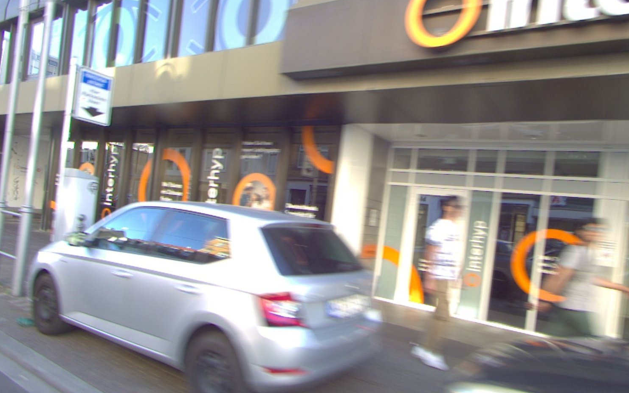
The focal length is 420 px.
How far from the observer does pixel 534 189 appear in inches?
259

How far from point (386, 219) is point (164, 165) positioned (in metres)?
5.46

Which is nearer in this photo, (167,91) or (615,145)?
(615,145)

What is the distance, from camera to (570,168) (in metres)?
7.33

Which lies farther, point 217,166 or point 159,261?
point 217,166

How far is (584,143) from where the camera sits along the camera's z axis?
6201 millimetres

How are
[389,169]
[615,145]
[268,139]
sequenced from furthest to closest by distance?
1. [268,139]
2. [389,169]
3. [615,145]

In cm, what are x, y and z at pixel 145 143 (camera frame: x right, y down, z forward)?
(-437, -130, 1144)

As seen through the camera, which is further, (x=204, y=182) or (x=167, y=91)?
(x=204, y=182)

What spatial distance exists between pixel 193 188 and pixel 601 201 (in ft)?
25.3

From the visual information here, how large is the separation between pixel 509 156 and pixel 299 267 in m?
5.59

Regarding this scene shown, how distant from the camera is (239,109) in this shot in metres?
7.23

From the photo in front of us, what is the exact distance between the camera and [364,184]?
295 inches

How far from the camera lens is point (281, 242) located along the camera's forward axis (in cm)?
306

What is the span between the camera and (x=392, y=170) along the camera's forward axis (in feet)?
26.7

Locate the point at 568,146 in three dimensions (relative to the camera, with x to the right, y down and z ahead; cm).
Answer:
(400, -77, 636)

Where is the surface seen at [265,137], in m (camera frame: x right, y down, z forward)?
(-1.02, -1.19, 9.15)

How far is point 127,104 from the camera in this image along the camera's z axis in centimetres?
823

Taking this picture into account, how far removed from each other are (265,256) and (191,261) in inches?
23.0

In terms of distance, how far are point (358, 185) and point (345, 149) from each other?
673mm

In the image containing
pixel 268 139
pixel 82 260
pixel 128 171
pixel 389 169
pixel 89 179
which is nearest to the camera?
pixel 82 260

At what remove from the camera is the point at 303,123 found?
7691 mm

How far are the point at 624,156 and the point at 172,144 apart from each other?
360 inches
